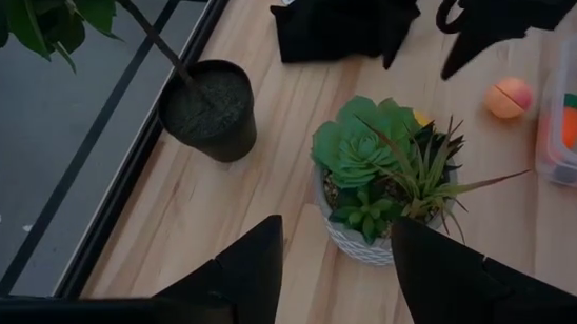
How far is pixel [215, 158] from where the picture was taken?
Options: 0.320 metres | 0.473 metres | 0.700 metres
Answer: 0.473 metres
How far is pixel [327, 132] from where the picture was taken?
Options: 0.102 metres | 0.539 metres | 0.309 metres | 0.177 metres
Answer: 0.309 metres
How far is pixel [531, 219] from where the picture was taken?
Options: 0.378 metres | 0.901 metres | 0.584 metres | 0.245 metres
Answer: 0.378 metres
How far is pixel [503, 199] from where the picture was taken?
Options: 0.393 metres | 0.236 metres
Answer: 0.393 metres
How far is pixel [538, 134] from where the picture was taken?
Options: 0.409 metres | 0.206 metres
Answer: 0.409 metres
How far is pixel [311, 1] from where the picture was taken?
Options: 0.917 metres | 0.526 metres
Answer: 0.526 metres
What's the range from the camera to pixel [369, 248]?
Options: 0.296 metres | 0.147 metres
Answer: 0.296 metres
